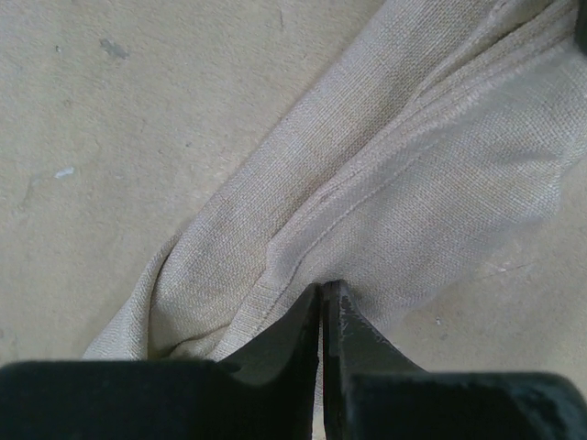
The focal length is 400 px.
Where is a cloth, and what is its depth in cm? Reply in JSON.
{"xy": [412, 162], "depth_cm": 13.4}
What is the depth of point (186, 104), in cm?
14.5
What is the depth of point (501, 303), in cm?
15.5
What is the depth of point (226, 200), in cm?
14.7
